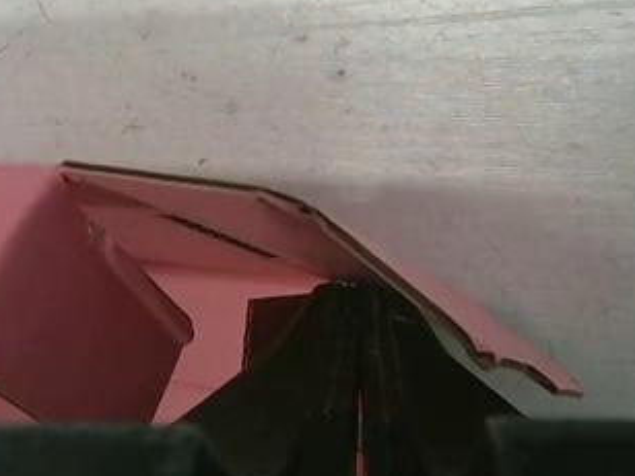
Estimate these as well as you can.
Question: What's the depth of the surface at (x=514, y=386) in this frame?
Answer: 14.6 cm

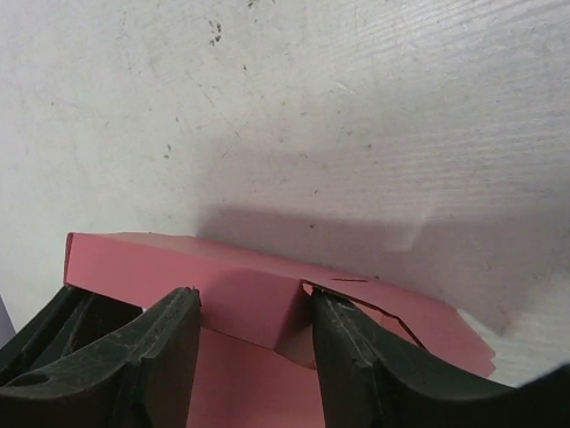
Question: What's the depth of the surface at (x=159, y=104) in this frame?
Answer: 25.7 cm

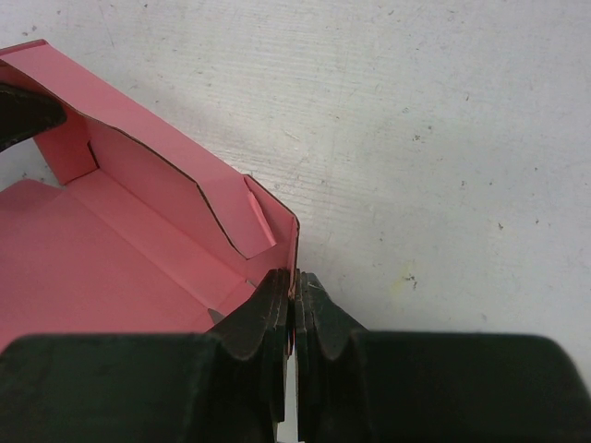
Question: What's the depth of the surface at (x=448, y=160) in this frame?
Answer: 21.5 cm

